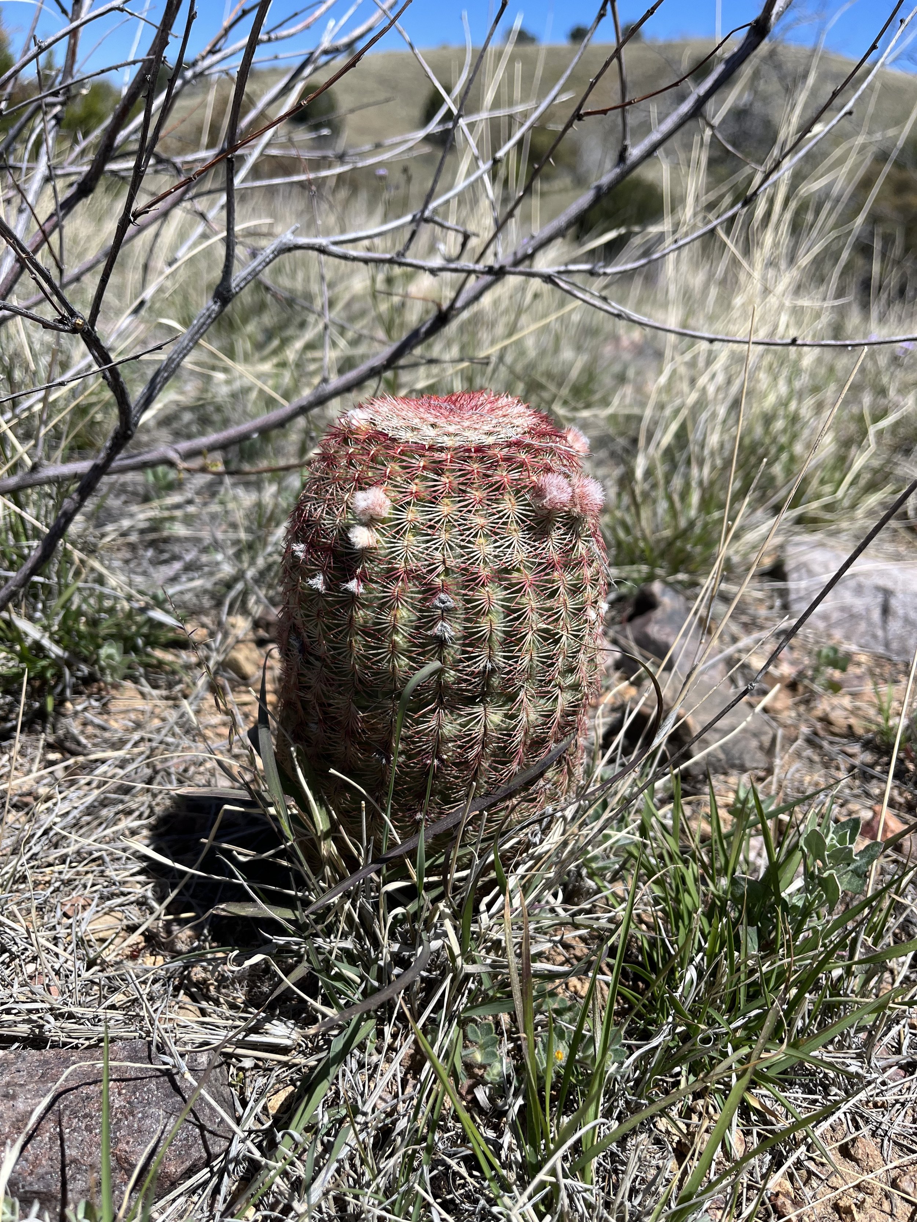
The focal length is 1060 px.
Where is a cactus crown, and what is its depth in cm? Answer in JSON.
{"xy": [441, 593], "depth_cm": 38.7}
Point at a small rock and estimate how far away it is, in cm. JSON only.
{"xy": [703, 689], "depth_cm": 62.2}
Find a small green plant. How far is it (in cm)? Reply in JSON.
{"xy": [835, 861], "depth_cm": 42.6}
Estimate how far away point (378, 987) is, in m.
0.408
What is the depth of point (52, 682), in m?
0.573
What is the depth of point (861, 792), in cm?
57.6
